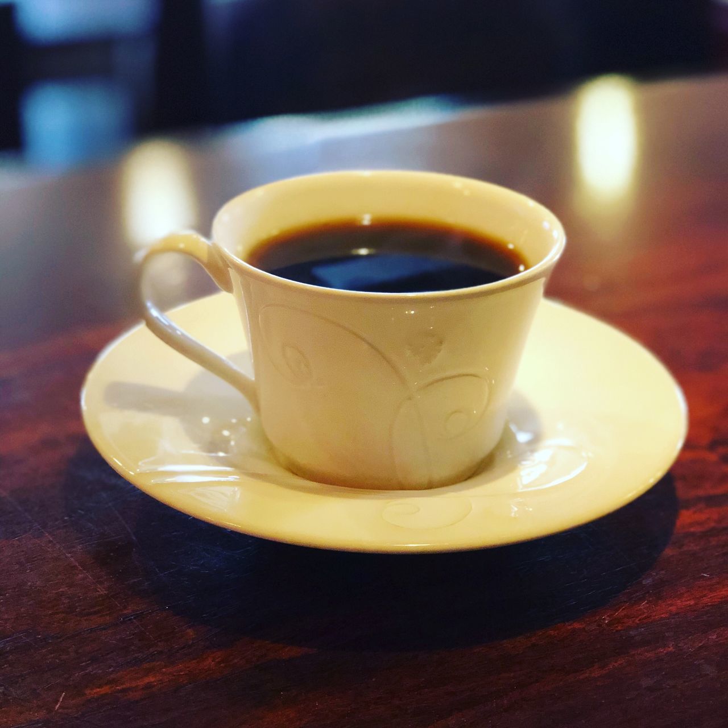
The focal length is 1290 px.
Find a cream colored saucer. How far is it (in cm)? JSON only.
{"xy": [514, 494], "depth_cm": 30.9}
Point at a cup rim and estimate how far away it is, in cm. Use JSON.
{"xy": [400, 297], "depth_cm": 29.4}
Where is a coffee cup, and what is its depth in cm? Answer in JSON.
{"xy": [373, 343], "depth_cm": 30.3}
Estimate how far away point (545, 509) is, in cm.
29.9
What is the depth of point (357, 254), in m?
0.375
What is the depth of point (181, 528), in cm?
32.3
